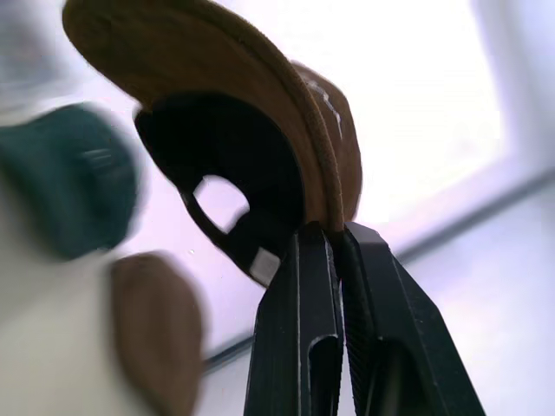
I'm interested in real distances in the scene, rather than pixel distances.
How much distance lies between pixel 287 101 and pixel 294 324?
54mm

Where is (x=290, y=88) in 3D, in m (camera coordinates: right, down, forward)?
(0.004, -0.029, 0.083)

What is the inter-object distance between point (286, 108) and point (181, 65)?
43 mm

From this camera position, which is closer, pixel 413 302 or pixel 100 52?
pixel 413 302

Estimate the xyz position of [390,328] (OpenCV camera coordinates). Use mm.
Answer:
(21, 22, 61)

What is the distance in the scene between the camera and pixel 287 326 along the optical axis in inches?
2.49

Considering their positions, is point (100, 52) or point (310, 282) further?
point (100, 52)

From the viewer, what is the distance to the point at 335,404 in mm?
66

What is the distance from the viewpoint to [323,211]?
3.55 inches

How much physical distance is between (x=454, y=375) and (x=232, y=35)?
86mm

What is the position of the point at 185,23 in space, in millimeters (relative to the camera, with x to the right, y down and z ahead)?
(-23, -49, 90)

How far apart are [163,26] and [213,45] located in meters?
0.018

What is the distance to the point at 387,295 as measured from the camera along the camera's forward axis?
67mm

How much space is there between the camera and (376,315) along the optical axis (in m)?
0.064

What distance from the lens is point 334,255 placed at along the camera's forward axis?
8.9 cm

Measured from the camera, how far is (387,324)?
62 mm

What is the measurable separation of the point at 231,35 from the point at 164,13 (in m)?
0.023

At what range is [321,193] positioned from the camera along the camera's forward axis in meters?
0.090

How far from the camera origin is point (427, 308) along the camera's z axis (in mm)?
66
